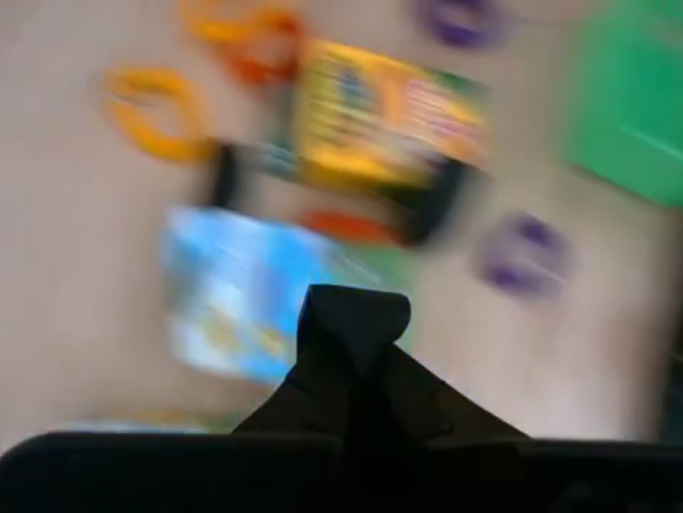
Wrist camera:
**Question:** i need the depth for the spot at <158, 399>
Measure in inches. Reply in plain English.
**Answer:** The spot at <158, 399> sits 7.9 in from the camera.

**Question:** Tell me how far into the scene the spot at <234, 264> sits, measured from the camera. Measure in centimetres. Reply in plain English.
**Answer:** Looking through the camera, the spot at <234, 264> is about 20.7 cm away.

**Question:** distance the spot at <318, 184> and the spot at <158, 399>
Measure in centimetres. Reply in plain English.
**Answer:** The vector from the spot at <318, 184> to the spot at <158, 399> has a length of 13.4 cm.

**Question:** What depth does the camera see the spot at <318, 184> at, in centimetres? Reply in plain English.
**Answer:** Seen from the camera, the spot at <318, 184> lies at a depth of 24.9 cm.

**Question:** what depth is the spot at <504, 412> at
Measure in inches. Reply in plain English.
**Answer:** From the lens, the spot at <504, 412> is about 10.3 in away.

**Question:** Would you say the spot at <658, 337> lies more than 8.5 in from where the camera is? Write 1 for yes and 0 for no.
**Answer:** 1

